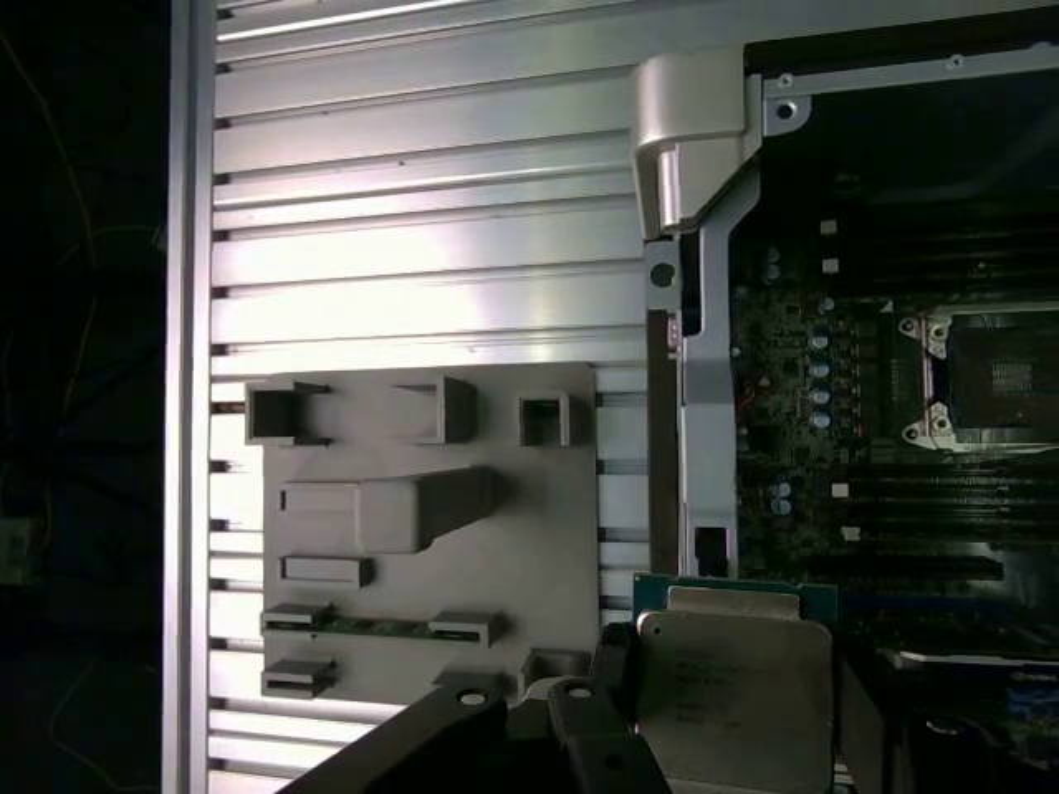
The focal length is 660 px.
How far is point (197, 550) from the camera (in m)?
0.444
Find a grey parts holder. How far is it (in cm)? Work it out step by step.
Pixel: (513, 583)
Endpoints: (265, 537), (596, 530)
Size in the image = √((596 − 265)² + (537 − 530)²) = 331 px
Actual size ≈ 21.6 cm
Distance from the camera = focal length × actual size / size in the image = 660 × 21.6 / 331 = 43.1 cm
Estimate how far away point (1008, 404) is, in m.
0.326
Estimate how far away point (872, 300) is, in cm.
34.1
